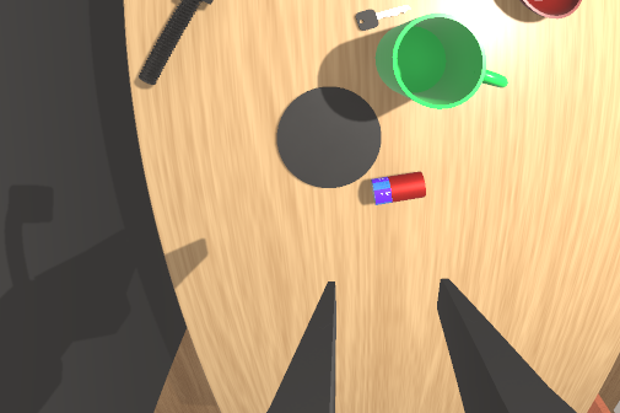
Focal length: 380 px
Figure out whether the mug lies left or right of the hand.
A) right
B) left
A
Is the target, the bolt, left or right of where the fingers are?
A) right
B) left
B
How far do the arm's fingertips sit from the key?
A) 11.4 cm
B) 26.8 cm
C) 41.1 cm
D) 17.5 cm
B
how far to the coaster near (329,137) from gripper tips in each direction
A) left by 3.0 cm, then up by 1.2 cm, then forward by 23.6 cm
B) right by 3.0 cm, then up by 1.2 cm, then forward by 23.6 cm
A
